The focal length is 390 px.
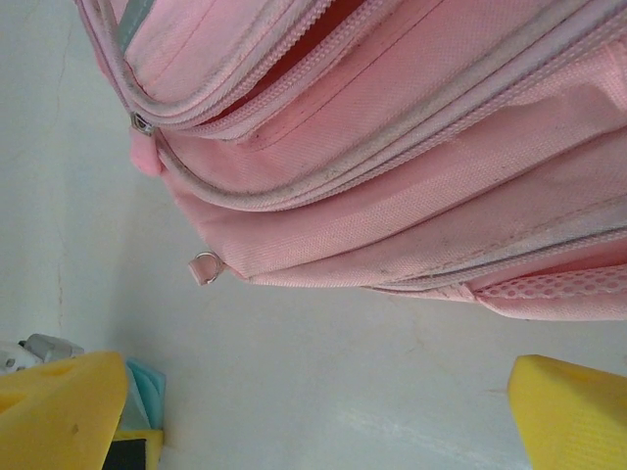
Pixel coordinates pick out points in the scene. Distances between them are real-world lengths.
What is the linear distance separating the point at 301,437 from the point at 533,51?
23.3cm

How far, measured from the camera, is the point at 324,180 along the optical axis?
0.11 meters

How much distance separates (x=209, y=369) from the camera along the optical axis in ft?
0.93

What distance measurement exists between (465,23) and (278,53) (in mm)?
47

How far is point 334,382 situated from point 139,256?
20.5cm

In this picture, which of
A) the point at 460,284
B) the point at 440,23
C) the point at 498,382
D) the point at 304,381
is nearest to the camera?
the point at 440,23

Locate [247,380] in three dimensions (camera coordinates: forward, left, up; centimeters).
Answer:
(26.1, 4.4, -9.9)

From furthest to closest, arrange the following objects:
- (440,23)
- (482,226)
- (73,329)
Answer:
(73,329) > (482,226) > (440,23)

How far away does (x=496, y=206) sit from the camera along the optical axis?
0.357 ft

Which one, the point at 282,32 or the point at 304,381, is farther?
the point at 304,381

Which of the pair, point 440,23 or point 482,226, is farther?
point 482,226

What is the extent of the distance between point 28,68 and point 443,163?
0.55 meters

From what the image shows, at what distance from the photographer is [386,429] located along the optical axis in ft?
0.68

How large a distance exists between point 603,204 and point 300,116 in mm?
85

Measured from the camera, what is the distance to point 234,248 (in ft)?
0.46

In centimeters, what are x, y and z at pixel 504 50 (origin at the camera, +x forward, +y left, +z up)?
(8.5, -4.3, 4.1)

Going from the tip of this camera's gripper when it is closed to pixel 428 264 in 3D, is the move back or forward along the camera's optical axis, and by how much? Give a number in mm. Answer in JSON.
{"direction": "forward", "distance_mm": 23}

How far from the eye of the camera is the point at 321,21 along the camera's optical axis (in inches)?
3.86

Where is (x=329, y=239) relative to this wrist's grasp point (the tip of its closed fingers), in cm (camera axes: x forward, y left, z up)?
(2.9, -0.4, 3.2)

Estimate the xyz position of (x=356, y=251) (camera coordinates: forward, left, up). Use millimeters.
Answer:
(125, -14, -5)

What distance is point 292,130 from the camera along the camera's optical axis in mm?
115

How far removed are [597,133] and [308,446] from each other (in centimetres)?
22.2

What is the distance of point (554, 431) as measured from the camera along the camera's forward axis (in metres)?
0.08

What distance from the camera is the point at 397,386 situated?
203 millimetres

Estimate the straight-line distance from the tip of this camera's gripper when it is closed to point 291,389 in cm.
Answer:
16.1

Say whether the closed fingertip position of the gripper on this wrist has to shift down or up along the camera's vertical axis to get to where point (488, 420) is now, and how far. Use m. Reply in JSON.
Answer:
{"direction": "down", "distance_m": 0.053}

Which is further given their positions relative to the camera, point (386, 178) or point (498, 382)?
point (498, 382)
